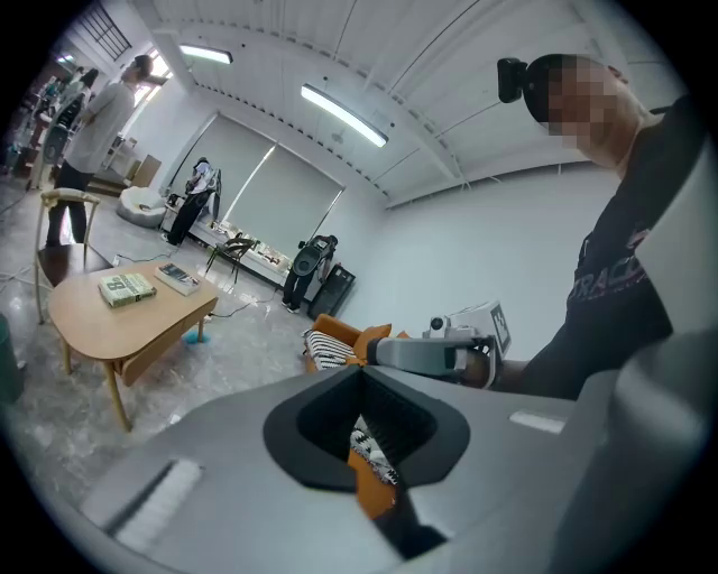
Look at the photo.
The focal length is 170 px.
What's the z-distance of the spot at pixel (x=305, y=366) from the camera? Reply in plain English. The spot at pixel (x=305, y=366) has a depth from the camera of 1.61 meters.
What's the z-distance of the spot at pixel (x=485, y=203) from the camera? Reply in plain English. The spot at pixel (x=485, y=203) has a depth from the camera of 1.49 meters.
What's the z-distance of the spot at pixel (x=422, y=293) from the camera? Reply in plain English. The spot at pixel (x=422, y=293) has a depth from the camera of 1.79 meters.
